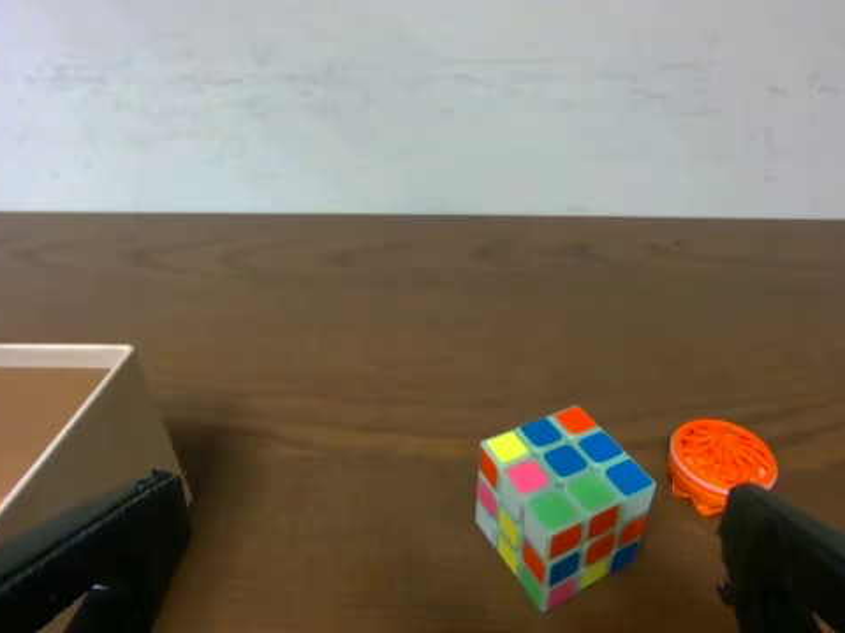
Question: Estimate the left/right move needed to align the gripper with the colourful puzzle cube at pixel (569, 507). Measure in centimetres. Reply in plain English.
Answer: Centering the tool tip on the colourful puzzle cube at pixel (569, 507) calls for a sideways translation of 4.7 cm right.

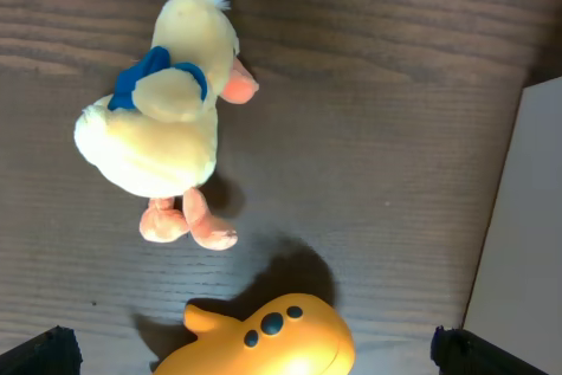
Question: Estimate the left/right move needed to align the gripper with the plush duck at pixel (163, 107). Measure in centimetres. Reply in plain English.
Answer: Centering the tool tip on the plush duck at pixel (163, 107) calls for a sideways translation of 4.2 cm left.

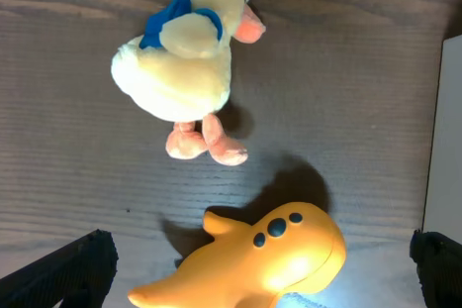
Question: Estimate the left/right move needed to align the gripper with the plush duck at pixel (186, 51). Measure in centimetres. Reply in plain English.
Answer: Centering the tool tip on the plush duck at pixel (186, 51) calls for a sideways translation of 4.2 cm left.

